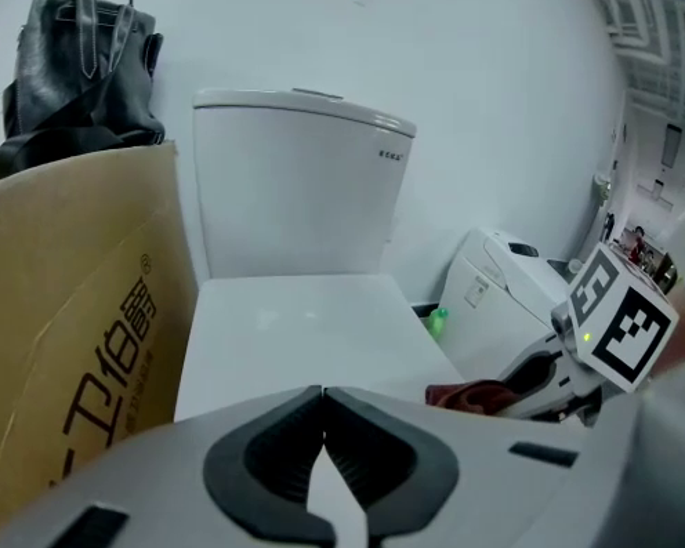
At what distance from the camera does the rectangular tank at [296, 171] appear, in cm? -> The rectangular tank at [296, 171] sits about 29.8 cm away.
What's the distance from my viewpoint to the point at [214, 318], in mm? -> Roughly 250 mm.
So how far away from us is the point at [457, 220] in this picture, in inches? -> 29.4 in, roughly.
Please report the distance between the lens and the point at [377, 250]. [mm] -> Its depth is about 433 mm.
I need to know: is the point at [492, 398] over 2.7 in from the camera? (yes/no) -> yes
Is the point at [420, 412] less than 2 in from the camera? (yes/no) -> no
